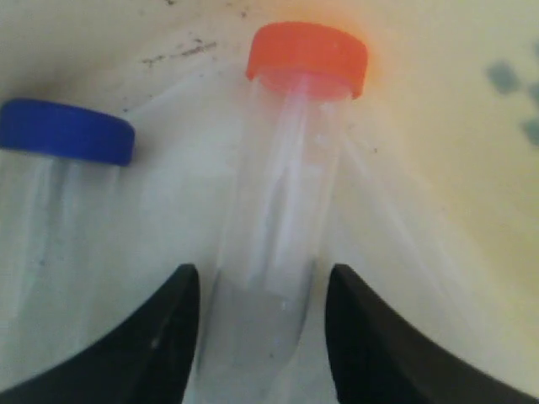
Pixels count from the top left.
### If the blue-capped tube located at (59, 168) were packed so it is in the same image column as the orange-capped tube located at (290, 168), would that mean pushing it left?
No

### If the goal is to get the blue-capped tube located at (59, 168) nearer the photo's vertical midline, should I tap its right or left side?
Left

